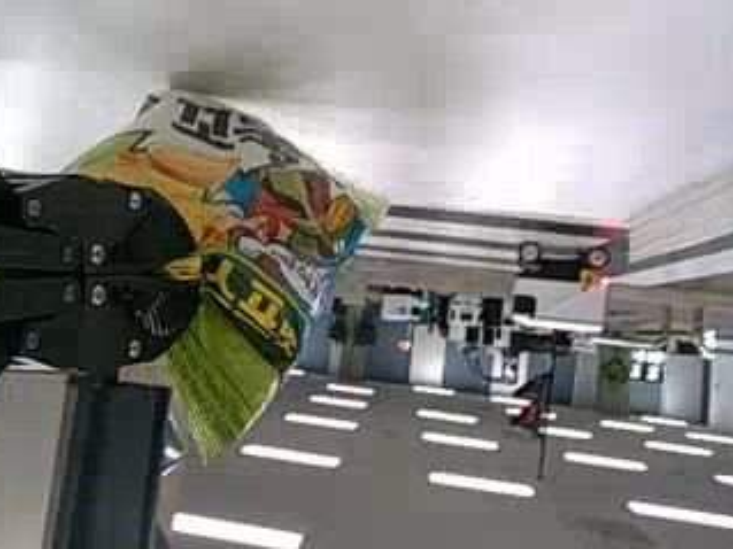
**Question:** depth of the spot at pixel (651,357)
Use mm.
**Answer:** 13375mm

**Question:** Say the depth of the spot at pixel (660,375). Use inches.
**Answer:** 522.9in

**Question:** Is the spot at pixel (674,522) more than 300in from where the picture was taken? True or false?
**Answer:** False

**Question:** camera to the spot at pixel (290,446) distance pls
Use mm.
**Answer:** 6762mm

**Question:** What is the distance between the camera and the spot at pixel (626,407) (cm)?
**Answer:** 1330.9cm

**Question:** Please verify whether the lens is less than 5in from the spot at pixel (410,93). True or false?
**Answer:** False

